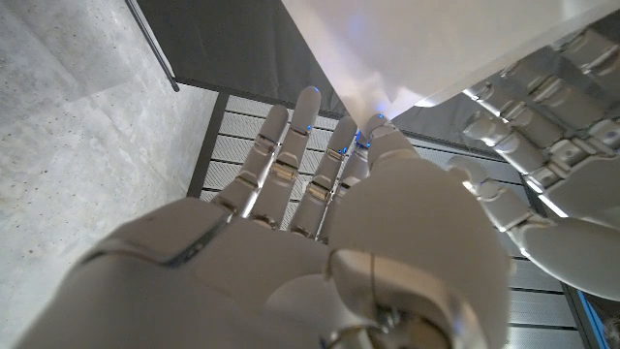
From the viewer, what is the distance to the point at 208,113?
145.5 cm

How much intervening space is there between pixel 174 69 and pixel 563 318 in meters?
2.766

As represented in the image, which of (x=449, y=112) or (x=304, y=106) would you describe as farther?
(x=449, y=112)

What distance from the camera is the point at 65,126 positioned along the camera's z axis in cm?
55.7

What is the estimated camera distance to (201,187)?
1.335 m

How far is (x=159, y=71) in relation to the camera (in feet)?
2.912

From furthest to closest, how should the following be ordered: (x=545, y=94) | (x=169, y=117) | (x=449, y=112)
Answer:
1. (x=169, y=117)
2. (x=449, y=112)
3. (x=545, y=94)

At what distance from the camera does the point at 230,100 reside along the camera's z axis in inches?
61.48

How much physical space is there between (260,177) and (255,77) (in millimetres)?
730

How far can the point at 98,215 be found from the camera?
0.699 metres

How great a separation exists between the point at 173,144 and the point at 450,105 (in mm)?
1227

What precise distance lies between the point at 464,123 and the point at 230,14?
0.843 meters

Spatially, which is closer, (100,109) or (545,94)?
(545,94)

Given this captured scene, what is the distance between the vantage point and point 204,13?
59.2cm

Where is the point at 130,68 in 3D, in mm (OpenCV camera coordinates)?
(-628, -359, 736)

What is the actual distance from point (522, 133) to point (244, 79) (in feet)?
2.562

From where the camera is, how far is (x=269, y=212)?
110 millimetres

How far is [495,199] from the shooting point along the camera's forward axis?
177 millimetres

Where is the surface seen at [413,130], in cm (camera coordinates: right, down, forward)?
(39.7, -19.2, 86.4)

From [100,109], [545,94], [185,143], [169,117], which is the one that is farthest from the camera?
[185,143]

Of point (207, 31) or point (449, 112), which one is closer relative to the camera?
point (207, 31)

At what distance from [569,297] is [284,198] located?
8.448 feet

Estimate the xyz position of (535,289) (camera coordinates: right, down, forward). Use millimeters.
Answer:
(1645, 737, 1604)
